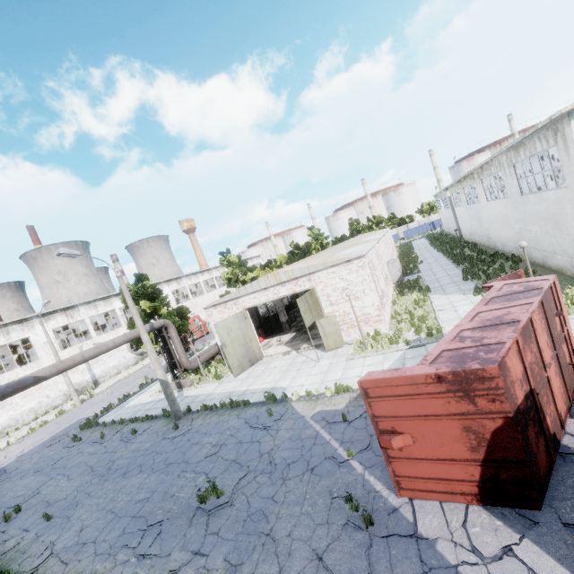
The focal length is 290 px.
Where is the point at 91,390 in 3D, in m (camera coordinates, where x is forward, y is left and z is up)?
(32.47, 22.07, -11.72)

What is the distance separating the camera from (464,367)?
559 cm

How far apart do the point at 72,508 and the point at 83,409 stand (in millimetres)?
17447

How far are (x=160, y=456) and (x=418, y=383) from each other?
12.3 m

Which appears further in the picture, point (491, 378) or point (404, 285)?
point (404, 285)

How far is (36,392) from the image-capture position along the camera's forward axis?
28.7 meters

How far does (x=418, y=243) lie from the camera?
5884 centimetres

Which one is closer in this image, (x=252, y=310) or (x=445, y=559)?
(x=445, y=559)

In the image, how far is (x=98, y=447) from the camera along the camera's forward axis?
16.4 metres

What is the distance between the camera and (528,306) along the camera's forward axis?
7.19m

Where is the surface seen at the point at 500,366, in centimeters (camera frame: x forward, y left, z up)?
(538, -401, -149)

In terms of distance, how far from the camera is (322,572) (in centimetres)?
594

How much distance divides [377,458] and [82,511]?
11297 mm

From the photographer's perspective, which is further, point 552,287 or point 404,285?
point 404,285

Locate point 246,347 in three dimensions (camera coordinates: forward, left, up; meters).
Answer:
(20.30, 2.89, -4.28)

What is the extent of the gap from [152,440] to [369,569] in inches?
494

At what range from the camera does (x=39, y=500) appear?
1290cm

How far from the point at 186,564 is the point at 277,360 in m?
12.9

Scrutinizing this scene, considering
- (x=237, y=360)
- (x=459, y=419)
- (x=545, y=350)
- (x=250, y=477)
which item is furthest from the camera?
(x=237, y=360)

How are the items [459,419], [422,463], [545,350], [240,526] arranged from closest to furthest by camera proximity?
[459,419] → [422,463] → [545,350] → [240,526]

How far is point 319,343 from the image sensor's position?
64.5ft

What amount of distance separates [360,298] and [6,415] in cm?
3339

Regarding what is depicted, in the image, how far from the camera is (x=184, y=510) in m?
8.95
